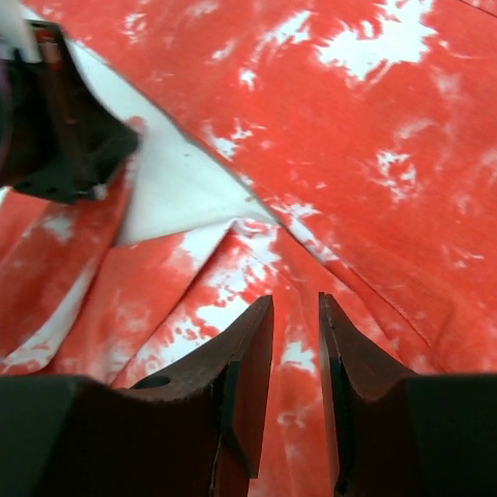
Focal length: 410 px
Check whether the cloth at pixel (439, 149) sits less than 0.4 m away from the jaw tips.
Yes.

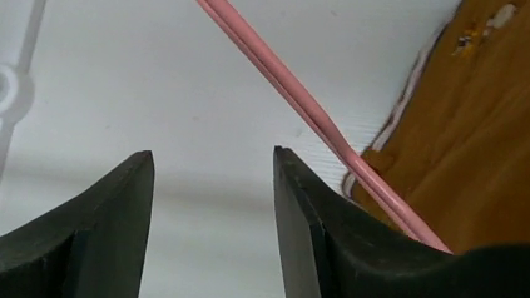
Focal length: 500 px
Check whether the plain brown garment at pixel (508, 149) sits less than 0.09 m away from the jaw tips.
No.

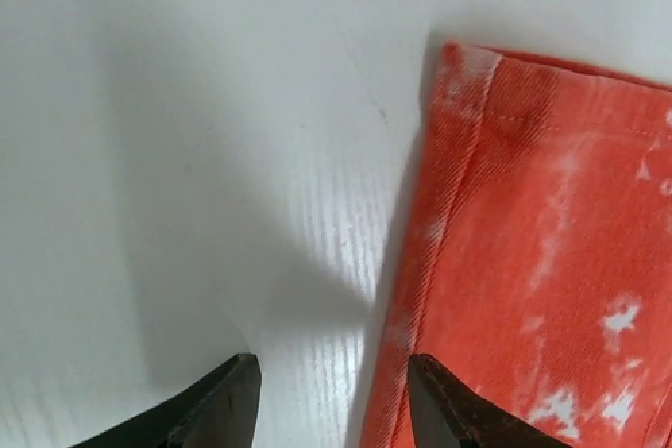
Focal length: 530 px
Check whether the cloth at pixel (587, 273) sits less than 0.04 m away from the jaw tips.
No.

